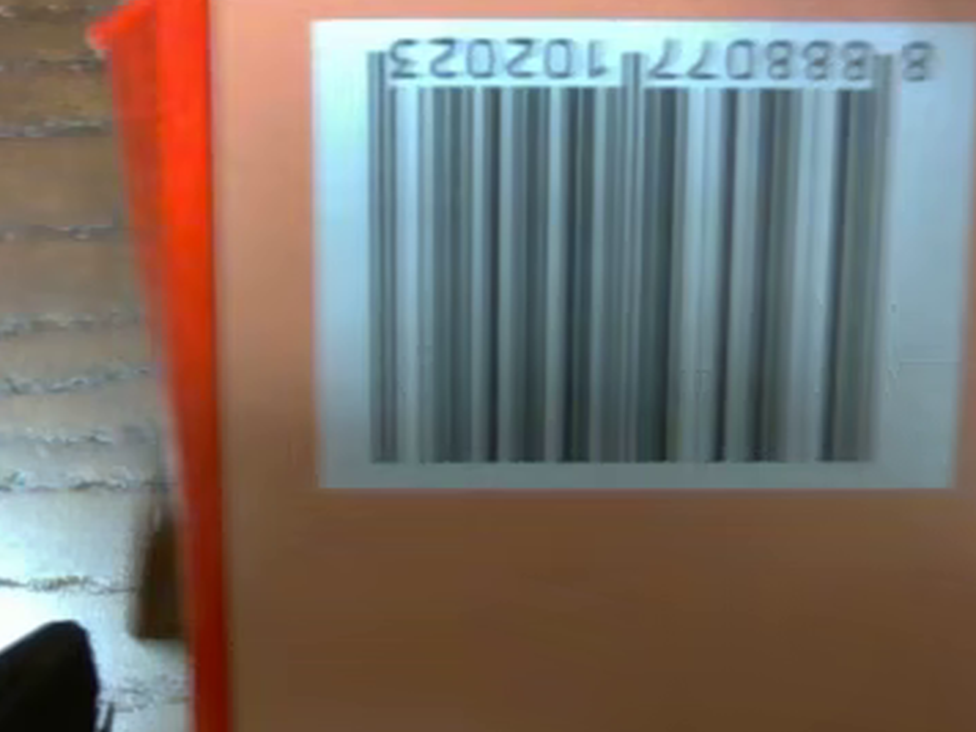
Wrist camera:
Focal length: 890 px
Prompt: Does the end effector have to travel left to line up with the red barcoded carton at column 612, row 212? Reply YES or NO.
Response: NO

